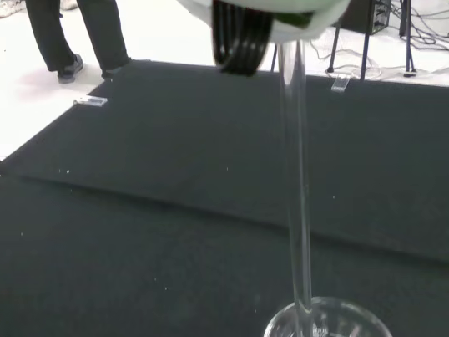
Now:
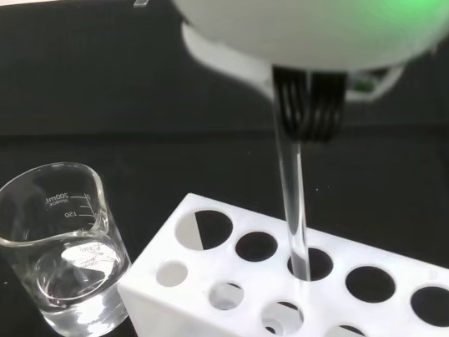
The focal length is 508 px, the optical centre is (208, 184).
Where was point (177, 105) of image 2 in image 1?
[392, 221]
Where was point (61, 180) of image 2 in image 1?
[329, 320]
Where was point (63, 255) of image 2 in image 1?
out of view
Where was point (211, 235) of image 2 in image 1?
out of view
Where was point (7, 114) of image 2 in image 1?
[207, 192]
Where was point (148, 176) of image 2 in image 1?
[367, 303]
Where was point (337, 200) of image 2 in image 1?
out of view
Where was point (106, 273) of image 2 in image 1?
out of view
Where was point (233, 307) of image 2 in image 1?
out of view
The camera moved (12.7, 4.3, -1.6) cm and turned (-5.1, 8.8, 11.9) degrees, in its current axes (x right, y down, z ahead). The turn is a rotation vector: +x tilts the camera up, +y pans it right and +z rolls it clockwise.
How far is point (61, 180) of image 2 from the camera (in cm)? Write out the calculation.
Same point in image 1: (329, 320)
Lens distortion: small
Corrected for the turn = (329, 320) rotated by (5.1, -8.8, -11.9) degrees = (267, 251)
Parallax in x = 267 - 61 = 206 px
Pixels from centre = 267 - 208 = 59 px
Depth = (focal length · move right - pixels from centre · move ahead) / parallax = (508 · 12.7 - 59 · (-1.6)) / 206 = (6451.6 - (-94.4)) / 206 = 6546 / 206 = 31.8 cm
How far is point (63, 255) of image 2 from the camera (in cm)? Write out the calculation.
Same point in image 1: out of view, so can't triangulate
Estimated depth ≈ 28.7 cm
